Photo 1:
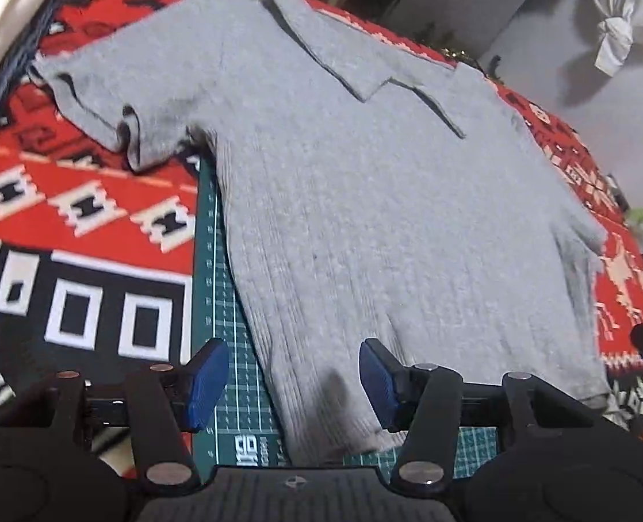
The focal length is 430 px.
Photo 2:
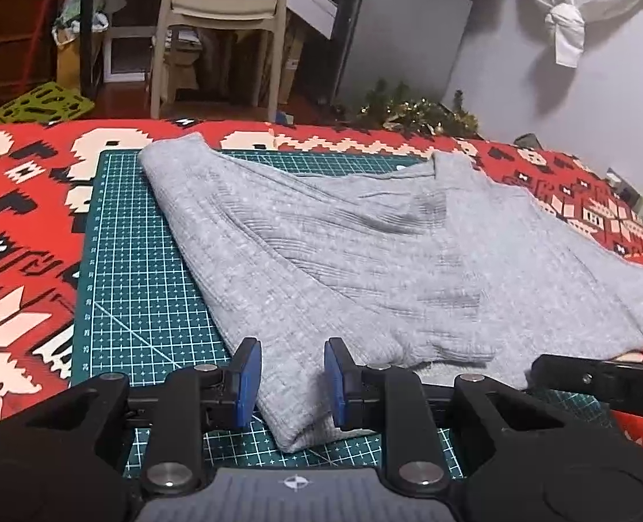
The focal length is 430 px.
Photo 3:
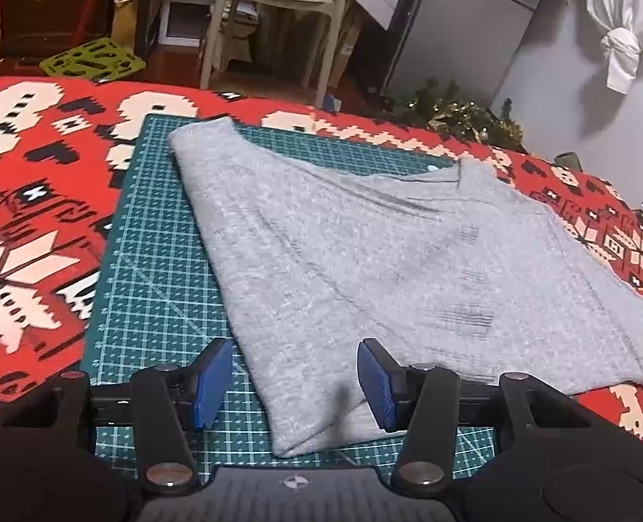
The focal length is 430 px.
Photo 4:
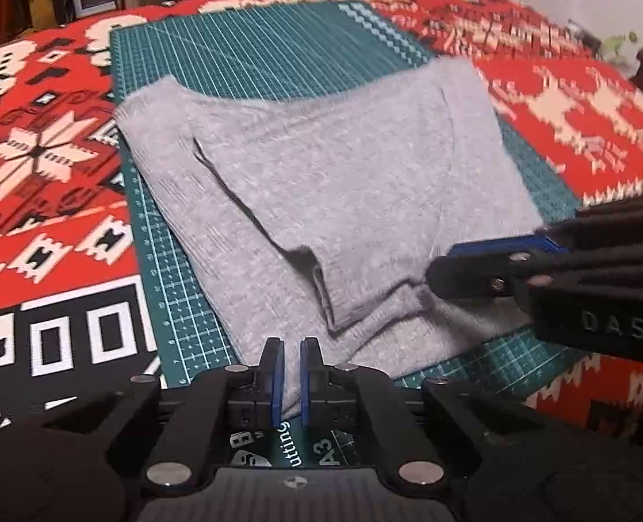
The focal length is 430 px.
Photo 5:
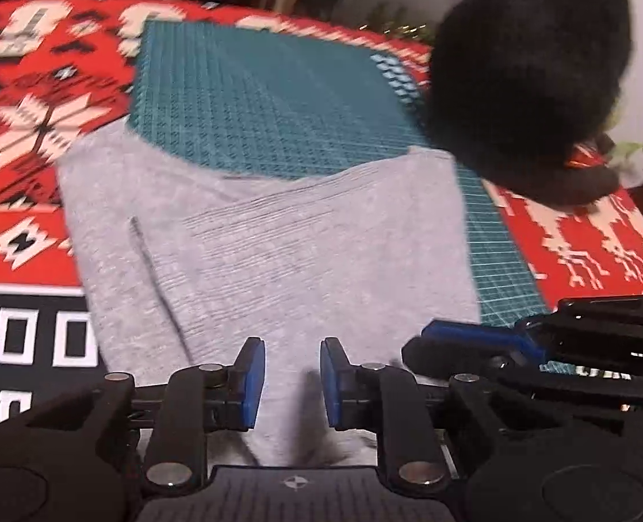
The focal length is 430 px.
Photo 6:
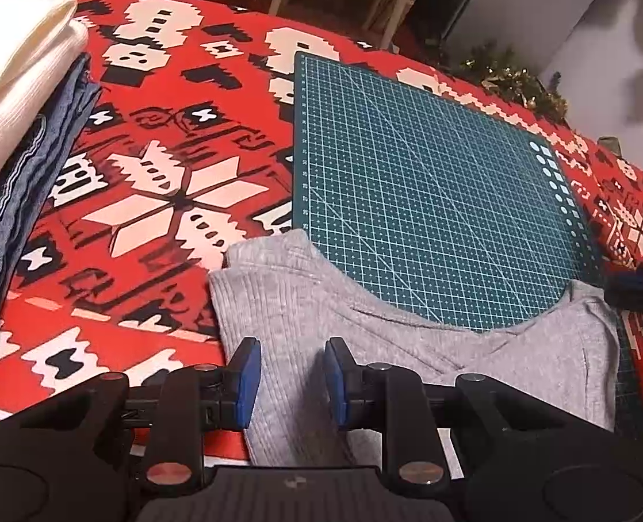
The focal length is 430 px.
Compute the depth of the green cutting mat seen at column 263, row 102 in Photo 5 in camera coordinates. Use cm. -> It's roughly 32.8 cm from the lens.
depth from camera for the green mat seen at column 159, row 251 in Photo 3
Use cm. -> The depth is 23.3 cm.
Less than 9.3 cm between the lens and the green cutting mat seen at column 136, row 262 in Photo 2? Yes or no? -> No.
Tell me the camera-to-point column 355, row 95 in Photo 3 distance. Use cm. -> Somewhere near 160.8 cm.
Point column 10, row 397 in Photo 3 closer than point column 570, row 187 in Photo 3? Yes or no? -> Yes.
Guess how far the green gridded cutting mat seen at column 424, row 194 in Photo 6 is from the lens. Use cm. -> Close to 29.5 cm.
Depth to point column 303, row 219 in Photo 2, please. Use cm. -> Looks like 26.4 cm.
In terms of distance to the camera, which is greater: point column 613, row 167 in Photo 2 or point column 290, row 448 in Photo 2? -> Point column 613, row 167 in Photo 2 is more distant.
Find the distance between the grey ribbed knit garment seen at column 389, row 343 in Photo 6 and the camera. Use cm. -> It's 19.5 cm away.
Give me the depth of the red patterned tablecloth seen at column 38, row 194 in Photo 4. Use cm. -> Roughly 23.0 cm.
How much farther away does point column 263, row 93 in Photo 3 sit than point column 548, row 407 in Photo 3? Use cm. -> It's 131.4 cm farther away.
